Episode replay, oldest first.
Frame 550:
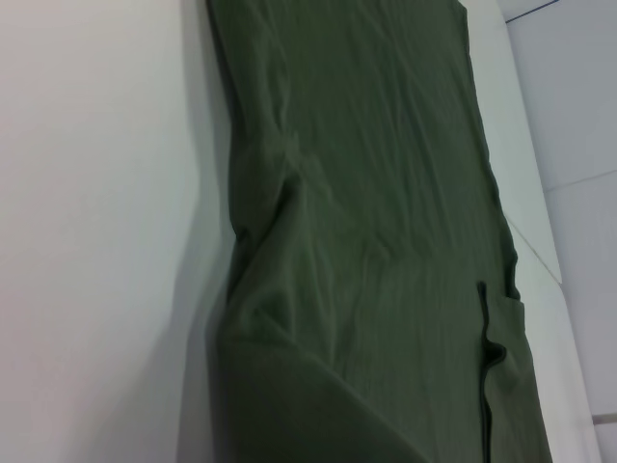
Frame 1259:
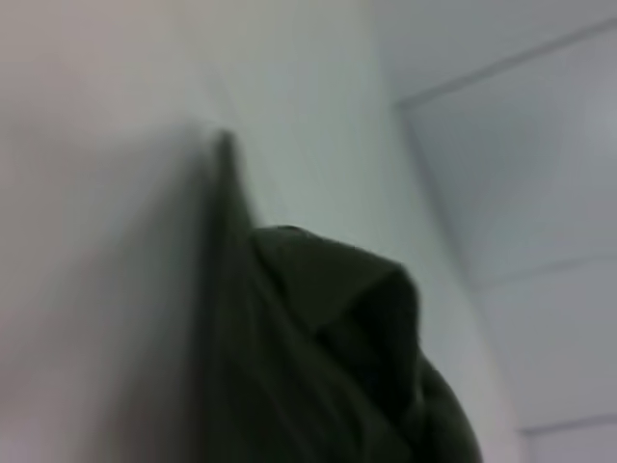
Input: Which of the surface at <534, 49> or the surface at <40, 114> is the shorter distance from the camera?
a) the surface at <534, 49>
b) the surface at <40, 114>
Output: b
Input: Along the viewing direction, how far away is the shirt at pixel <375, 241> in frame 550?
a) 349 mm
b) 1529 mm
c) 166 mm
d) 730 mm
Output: a
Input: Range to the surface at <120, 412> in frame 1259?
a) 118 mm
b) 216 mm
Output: b
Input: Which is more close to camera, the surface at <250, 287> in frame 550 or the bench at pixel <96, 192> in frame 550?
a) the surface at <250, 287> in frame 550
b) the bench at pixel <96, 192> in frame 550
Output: b
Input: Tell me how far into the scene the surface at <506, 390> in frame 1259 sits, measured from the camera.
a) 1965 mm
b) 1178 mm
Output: b
